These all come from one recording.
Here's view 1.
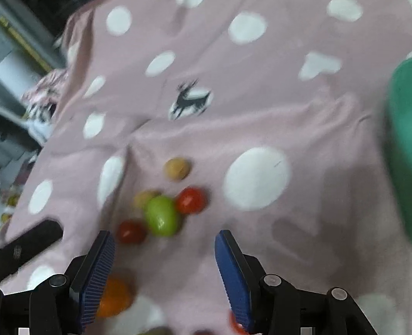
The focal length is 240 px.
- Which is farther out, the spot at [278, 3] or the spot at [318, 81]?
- The spot at [278, 3]
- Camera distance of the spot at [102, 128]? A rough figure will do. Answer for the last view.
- 389 mm
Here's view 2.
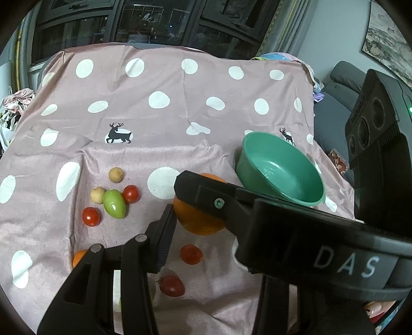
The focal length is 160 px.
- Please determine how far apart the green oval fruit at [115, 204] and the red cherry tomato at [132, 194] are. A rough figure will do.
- 32 mm
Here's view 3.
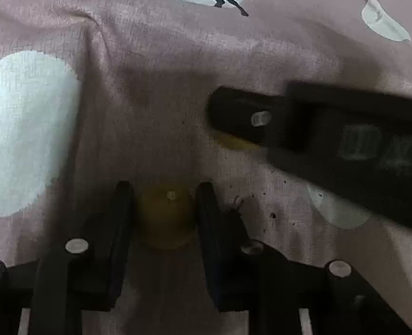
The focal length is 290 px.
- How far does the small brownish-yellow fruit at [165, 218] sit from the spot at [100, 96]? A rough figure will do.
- 61 mm
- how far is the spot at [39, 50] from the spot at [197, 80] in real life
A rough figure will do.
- 76 mm
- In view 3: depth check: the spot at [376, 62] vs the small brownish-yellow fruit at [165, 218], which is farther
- The spot at [376, 62]
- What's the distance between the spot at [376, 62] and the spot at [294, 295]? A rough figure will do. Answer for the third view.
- 175 mm
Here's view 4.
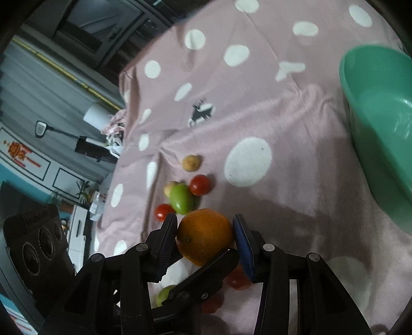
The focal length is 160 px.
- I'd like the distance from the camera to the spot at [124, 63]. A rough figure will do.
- 929 mm
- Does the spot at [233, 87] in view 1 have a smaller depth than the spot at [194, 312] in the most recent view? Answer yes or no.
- No
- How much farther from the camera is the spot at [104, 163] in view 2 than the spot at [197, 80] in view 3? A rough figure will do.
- 101 mm
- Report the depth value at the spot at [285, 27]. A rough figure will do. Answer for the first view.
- 342 mm
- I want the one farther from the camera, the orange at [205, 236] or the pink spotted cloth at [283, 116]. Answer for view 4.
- The pink spotted cloth
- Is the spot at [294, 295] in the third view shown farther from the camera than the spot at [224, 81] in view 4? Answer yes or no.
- No
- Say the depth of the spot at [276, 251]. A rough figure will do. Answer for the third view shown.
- 83 mm
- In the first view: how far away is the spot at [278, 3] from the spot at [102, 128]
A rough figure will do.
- 401 mm
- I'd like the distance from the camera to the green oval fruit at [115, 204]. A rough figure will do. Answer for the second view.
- 185 mm
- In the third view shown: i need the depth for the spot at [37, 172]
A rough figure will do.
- 90 mm
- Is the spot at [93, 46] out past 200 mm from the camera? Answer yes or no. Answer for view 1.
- Yes
